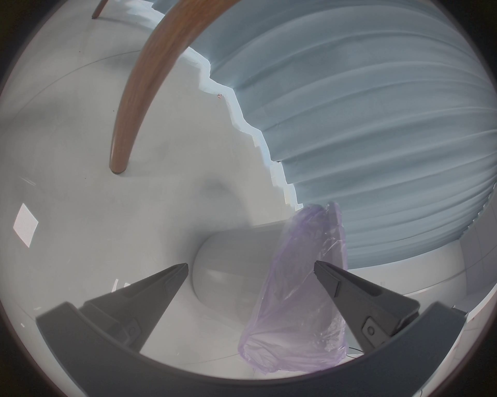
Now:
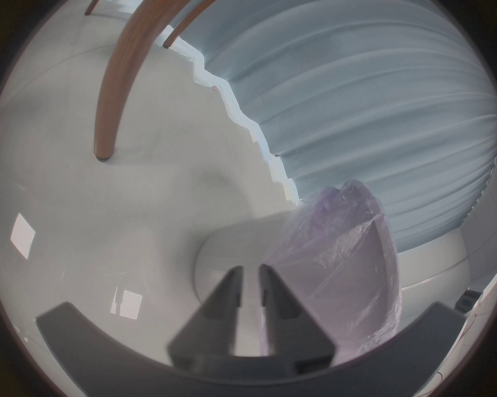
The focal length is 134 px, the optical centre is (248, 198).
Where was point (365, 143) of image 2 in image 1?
[366, 154]
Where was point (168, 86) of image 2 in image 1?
[175, 97]
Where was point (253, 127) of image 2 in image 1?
[255, 134]
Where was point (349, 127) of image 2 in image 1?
[351, 137]
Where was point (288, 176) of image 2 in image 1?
[288, 182]
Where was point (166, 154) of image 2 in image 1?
[172, 165]
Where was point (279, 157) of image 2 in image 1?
[280, 163]
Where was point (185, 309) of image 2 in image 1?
[184, 300]
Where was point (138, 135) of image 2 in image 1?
[147, 148]
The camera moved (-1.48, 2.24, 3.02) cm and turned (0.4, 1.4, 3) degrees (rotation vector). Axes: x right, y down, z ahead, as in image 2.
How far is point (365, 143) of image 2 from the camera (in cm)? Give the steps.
Match in image 1: (366, 154)
Lens distortion: too large to triangulate
Depth ≈ 45.2 cm
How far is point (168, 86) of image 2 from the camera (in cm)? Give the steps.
Match in image 1: (175, 97)
Lens distortion: too large to triangulate
Depth ≈ 22.3 cm
